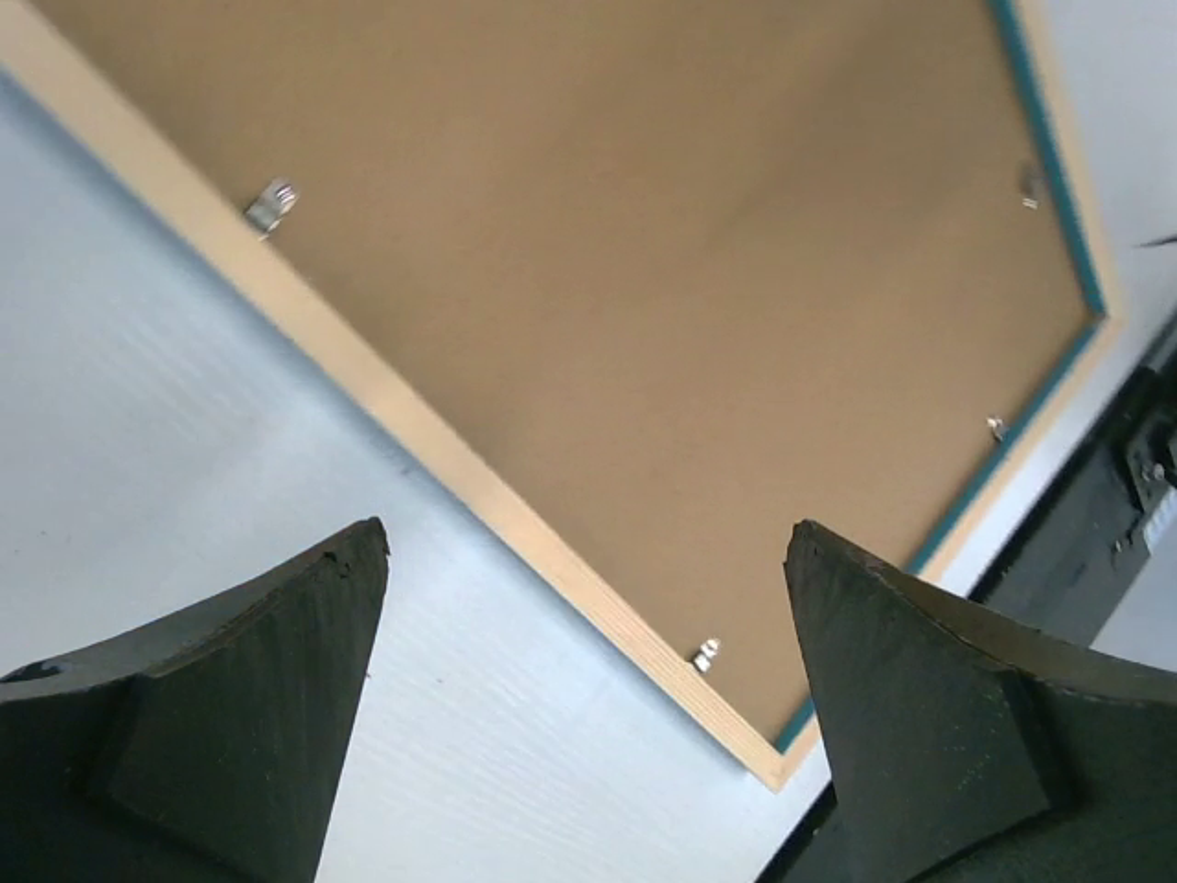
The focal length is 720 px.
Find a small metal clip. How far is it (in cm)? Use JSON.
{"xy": [276, 201], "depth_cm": 20.3}
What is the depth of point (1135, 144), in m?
0.411
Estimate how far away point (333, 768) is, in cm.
12.0
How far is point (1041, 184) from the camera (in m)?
0.369
